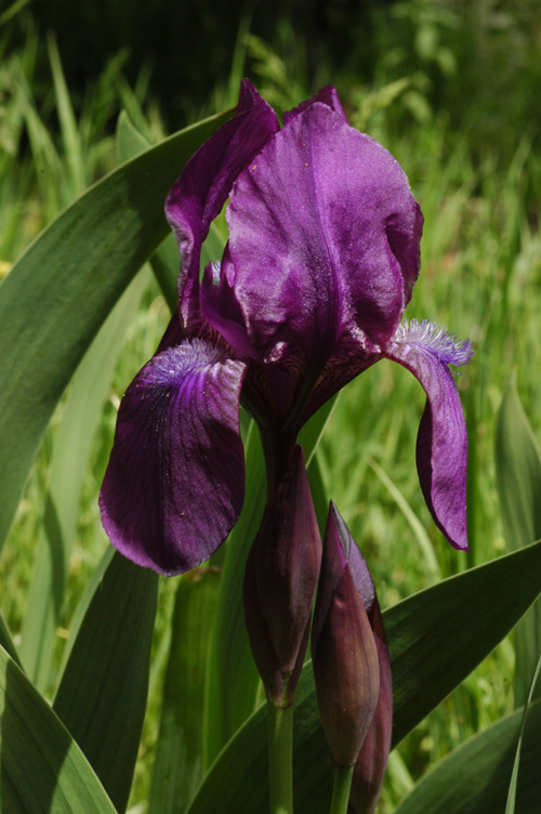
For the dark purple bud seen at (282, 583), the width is 1.4 centimetres.
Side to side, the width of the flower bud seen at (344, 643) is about 1.3 centimetres.
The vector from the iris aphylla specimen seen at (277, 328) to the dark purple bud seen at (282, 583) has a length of 5.1 centimetres.
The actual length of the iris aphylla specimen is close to 10.0 centimetres.
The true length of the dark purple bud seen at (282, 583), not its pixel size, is 5.2 centimetres.
